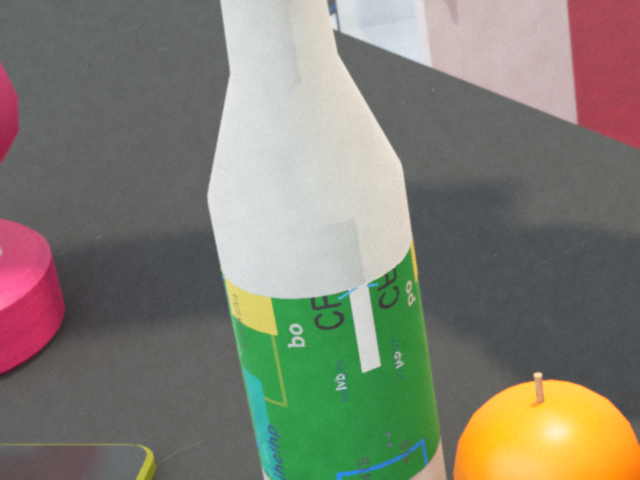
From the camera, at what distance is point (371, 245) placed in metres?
0.52

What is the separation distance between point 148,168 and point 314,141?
38.9cm

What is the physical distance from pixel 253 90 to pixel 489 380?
0.694 ft

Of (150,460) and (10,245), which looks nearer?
(150,460)

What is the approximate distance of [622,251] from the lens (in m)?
0.74

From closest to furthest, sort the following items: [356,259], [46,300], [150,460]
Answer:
[356,259], [150,460], [46,300]

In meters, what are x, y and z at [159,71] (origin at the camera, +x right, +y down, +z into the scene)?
(-0.091, -0.096, 0.995)

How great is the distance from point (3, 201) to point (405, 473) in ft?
1.25

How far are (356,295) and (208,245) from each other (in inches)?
11.36

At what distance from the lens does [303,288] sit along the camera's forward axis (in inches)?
20.41

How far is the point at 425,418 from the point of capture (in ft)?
1.83

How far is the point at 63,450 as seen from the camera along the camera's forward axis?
2.166ft

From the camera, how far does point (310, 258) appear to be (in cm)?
51.3

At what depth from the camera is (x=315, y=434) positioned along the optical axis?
0.54m

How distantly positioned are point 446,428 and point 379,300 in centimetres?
13.6

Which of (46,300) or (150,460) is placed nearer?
(150,460)

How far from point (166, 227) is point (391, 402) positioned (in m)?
0.30

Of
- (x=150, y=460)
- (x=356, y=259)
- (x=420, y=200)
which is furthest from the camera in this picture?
(x=420, y=200)

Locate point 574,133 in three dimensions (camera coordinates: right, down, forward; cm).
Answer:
(12.3, -5.1, 84.8)

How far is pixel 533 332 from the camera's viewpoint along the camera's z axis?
698 mm

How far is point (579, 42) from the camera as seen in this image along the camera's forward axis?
307.8cm

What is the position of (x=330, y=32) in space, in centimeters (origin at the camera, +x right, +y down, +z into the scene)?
(0.3, -6.0, 50.8)
